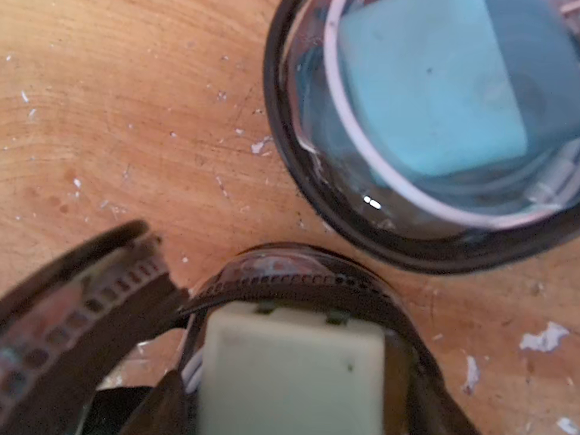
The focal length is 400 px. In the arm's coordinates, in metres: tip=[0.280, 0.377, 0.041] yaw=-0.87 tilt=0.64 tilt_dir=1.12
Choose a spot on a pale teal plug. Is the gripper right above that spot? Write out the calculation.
Pale teal plug: at (290, 403)
Where the gripper would land: (301, 390)
Gap right in the image ≈ 0.002 m
Gap up in the image ≈ 0.004 m
Image right, in the arm's axes = (cos(yaw), sin(yaw)) = (cos(-0.87), sin(-0.87)) = (0.645, -0.764)
Image up, in the arm's axes = (-sin(yaw), cos(yaw)) = (0.764, 0.645)
Move = gap right · image right + gap up · image up = 0.002 · (0.645, -0.764) + 0.004 · (0.764, 0.645) = (0.004, 0.001) m
Target = tip + move = (0.280, 0.377) + (0.004, 0.001) = (0.284, 0.378) m
Distance to move = √(0.004² + 0.001²) = 0.004 m
Lined up (within 0.02 m)? 0.004 < 0.02, so yes
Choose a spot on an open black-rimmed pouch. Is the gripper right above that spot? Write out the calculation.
Open black-rimmed pouch: at (49, 357)
Where the gripper would land: (301, 390)
Gap right in the image ≈ -0.027 m
Gap up in the image ≈ 0.019 m
Image right, in the arm's axes = (cos(yaw), sin(yaw)) = (cos(-0.87), sin(-0.87)) = (0.645, -0.764)
Image up, in the arm's axes = (-sin(yaw), cos(yaw)) = (0.764, 0.645)
Move = gap right · image right + gap up · image up = -0.027 · (0.645, -0.764) + 0.019 · (0.764, 0.645) = (-0.003, 0.033) m
Target = tip + move = (0.280, 0.377) + (-0.003, 0.033) = (0.277, 0.410) m
Distance to move = √((-0.003)² + 0.033²) = 0.033 m
Lined up (within 0.02 m)? 0.033 ≥ 0.02, so no
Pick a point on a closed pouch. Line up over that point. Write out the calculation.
Closed pouch: at (545, 31)
Where the gripper would land: (301, 390)
Gap right in the image ≈ 0.053 m
Gap up in the image ≈ 0.073 m
Image right, in the arm's axes = (cos(yaw), sin(yaw)) = (cos(-0.87), sin(-0.87)) = (0.645, -0.764)
Image up, in the arm's axes = (-sin(yaw), cos(yaw)) = (0.764, 0.645)
Move = gap right · image right + gap up · image up = 0.053 · (0.645, -0.764) + 0.073 · (0.764, 0.645) = (0.090, 0.007) m
Target = tip + move = (0.280, 0.377) + (0.090, 0.007) = (0.370, 0.384) m
Distance to move = √(0.090² + 0.007²) = 0.090 m
Lined up before the move (within 0.02 m)? 0.090 ≥ 0.02, so no
